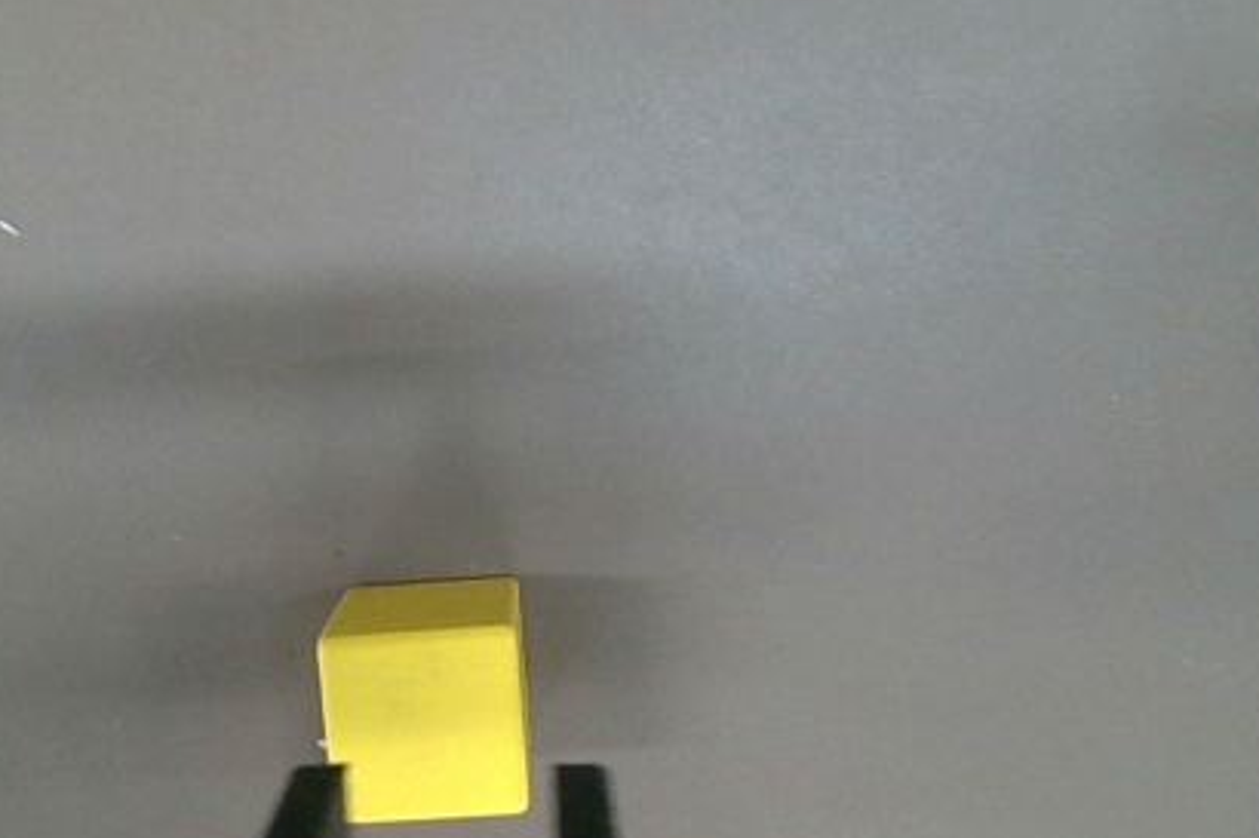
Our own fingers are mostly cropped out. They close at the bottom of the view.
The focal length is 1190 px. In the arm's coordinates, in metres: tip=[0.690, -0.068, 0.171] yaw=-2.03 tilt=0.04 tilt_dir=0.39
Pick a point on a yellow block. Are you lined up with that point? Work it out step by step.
Yellow block: pixel (419, 655)
Going straight down, the gripper lands at: (501, 554)
Offset right in the picture ≈ -0.018 m
Offset up in the picture ≈ -0.014 m
Picture right, in the arm's axes = (cos(yaw), sin(yaw)) = (cos(-2.03), sin(-2.03)) = (-0.443, -0.896)
Picture up, in the arm's axes = (-sin(yaw), cos(yaw)) = (0.896, -0.443)
Move = offset right × picture right + offset up × picture up = -0.018 × (-0.443, -0.896) + (-0.014) × (0.896, -0.443) = (-0.005, 0.022) m
Goal = tip + move = (0.690, -0.068) + (-0.005, 0.022) = (0.685, -0.046) m
Distance to move = √((-0.005)² + 0.022²) = 0.023 m
Lined up (within 0.02 m)? 0.023 ≥ 0.02, so no
